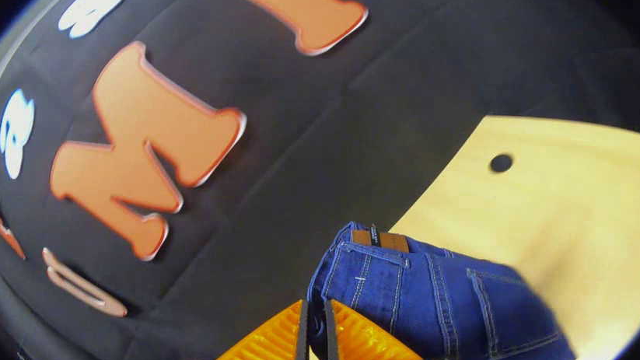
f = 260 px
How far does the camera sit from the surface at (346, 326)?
10.2 cm
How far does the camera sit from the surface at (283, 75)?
37.7 cm
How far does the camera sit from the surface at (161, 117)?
32.1 cm
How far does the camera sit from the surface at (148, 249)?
37.1 cm
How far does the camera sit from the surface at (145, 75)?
28.9 cm
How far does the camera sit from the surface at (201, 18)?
29.1 cm
